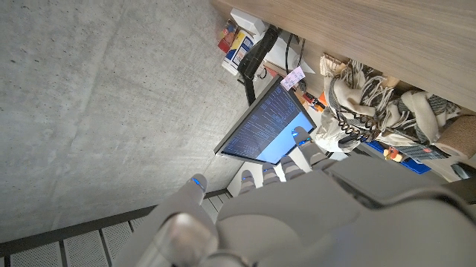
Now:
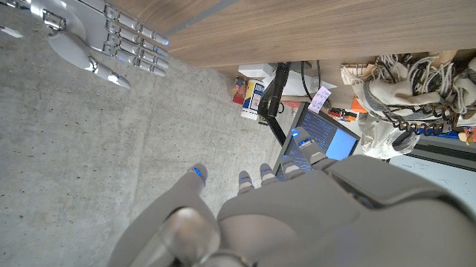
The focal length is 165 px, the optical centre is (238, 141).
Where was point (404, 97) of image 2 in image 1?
[352, 103]
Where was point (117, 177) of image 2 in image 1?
[67, 79]
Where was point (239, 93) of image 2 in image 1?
[226, 39]
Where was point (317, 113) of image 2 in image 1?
[287, 90]
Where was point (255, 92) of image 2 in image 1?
[242, 45]
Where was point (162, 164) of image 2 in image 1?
[124, 84]
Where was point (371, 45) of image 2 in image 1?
[345, 45]
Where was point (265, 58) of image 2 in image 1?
[259, 13]
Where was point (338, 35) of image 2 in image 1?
[323, 21]
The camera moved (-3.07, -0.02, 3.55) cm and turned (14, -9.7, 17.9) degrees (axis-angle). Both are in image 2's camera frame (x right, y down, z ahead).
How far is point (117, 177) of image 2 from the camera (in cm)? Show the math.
Same point in image 1: (67, 79)
Lens distortion: small, but non-square pixels can throw off triangulation
Depth ≈ 81.6 cm
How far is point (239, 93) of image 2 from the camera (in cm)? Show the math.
Same point in image 1: (226, 39)
Lens distortion: small, but non-square pixels can throw off triangulation
Depth ≈ 106.8 cm
